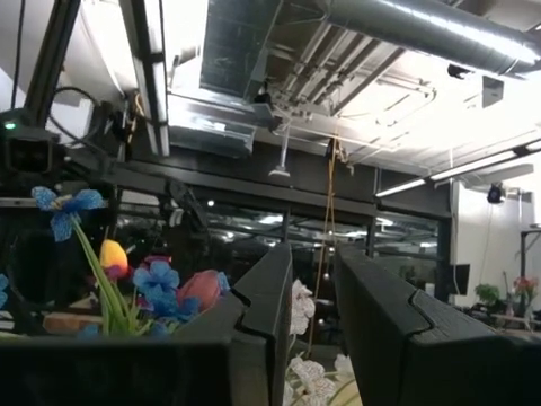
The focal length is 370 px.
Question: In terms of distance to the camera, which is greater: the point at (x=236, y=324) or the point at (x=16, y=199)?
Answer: The point at (x=16, y=199) is the more distant one.

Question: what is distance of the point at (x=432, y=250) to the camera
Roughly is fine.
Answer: 5.0 meters, roughly.

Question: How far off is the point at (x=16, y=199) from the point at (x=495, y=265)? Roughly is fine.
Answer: Roughly 5.5 meters in a straight line.

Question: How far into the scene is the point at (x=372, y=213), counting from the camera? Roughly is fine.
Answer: Estimated at 5.1 meters.

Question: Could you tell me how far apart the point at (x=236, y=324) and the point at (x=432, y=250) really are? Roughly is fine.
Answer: It's about 5.5 meters.

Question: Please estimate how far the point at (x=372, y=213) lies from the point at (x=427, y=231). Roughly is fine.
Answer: Close to 0.8 meters.

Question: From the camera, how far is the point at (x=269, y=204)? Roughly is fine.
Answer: It's 5.0 meters away.

